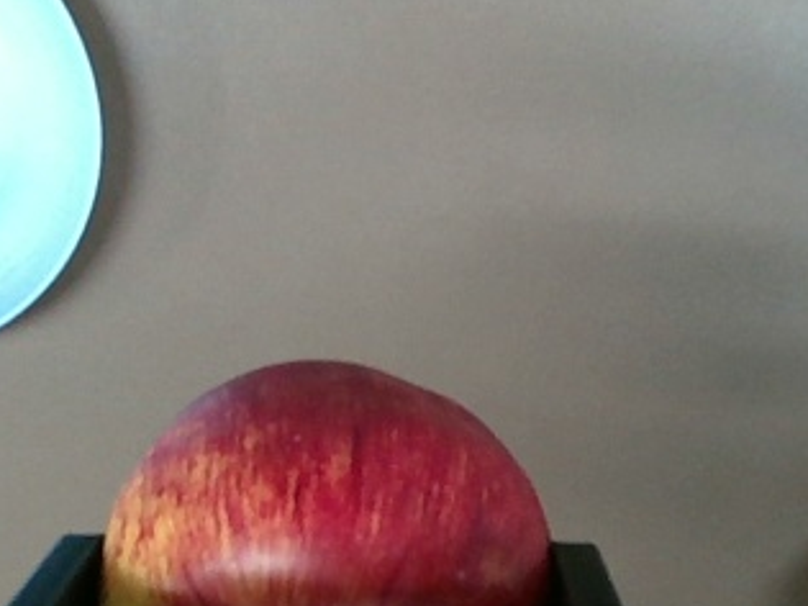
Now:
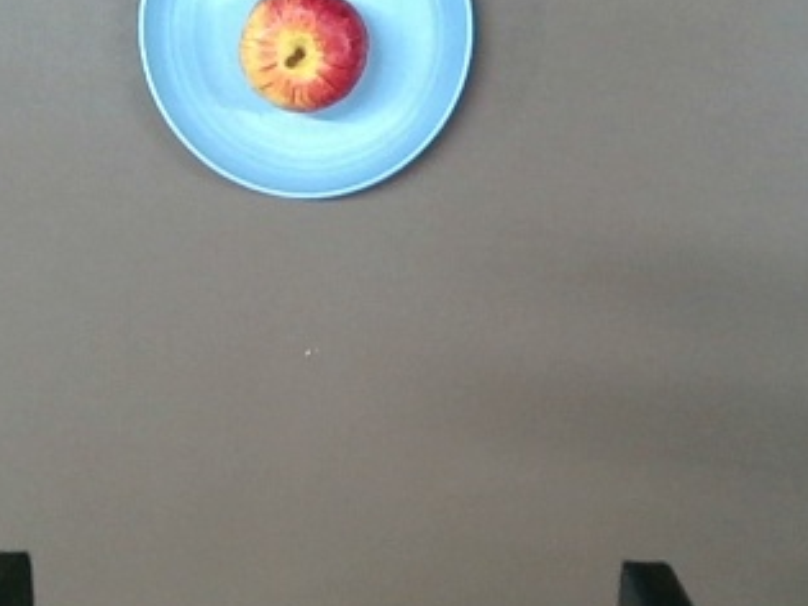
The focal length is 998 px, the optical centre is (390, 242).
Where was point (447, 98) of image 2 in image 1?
[79, 213]
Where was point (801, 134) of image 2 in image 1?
[595, 247]
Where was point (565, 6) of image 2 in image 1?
[252, 72]
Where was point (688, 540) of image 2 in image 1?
out of view
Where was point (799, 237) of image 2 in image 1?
[593, 382]
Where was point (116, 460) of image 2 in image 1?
out of view
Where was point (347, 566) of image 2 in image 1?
out of view
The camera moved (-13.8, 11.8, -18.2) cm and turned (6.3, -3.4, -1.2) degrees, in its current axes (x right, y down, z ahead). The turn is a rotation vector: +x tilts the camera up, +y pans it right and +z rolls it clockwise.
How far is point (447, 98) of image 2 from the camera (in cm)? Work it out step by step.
Match in image 1: (79, 213)
Lens distortion: small
Without the rotation = (79, 213) rotated by (-6.3, 3.4, 1.2) degrees = (142, 317)
Parallax in x = 142 − 447 = -305 px
Pixels from centre = 142 − 390 = -248 px
Depth = (focal length × move right − pixels from centre × move ahead) ÷ parallax = (998 × (-13.8) − (-248) × (-18.2)) ÷ (-305) = (-13772.4 − 4513.6) ÷ (-305) = -18286 ÷ (-305) = 60.0 cm
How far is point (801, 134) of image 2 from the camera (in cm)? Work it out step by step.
Match in image 1: (595, 247)
Lens distortion: small
Without the rotation = (595, 247) rotated by (-6.3, 3.4, 1.2) degrees = (658, 363)
Parallax in y = 363 − 134 = 229 px
Pixels from centre = 363 − 242 = 121 px
Depth = (focal length × move down − pixels from centre × move ahead) ÷ parallax = (998 × 11.8 − 121 × (-18.2)) ÷ 229 = (11776.4 − (-2202.2)) ÷ 229 = 13978.6 ÷ 229 = 61.0 cm
